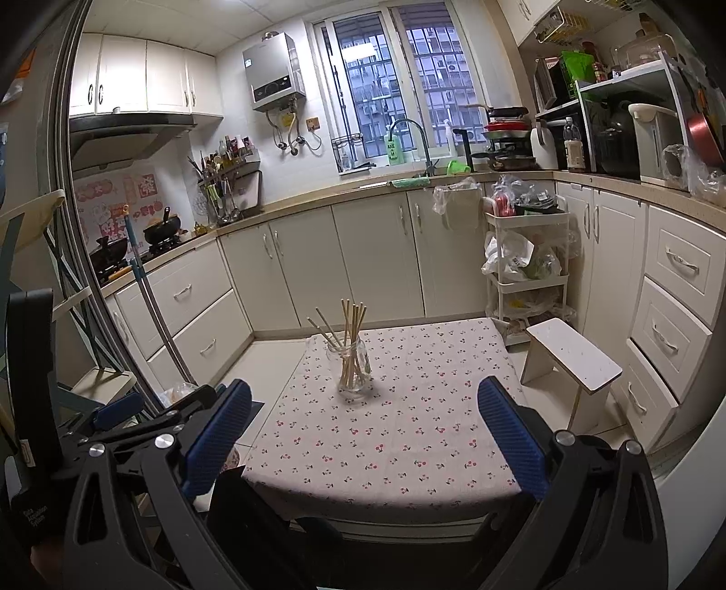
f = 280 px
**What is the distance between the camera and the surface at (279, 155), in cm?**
About 172.4 centimetres

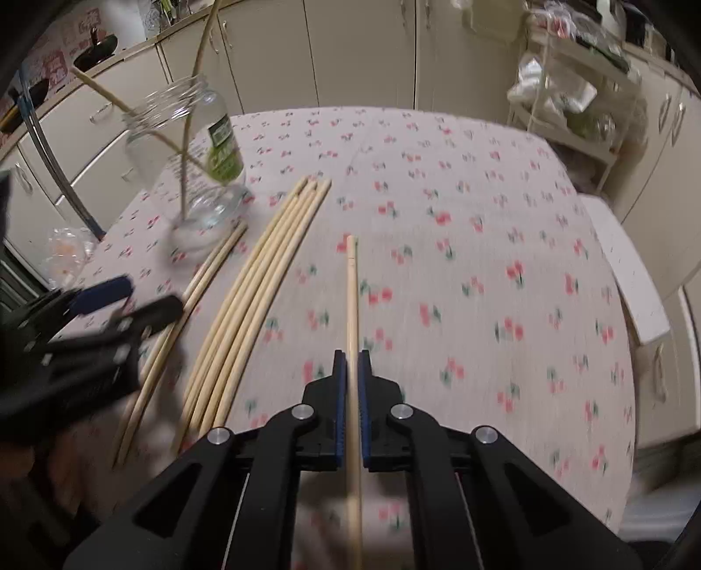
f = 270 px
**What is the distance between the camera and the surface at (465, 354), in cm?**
About 12.9 centimetres

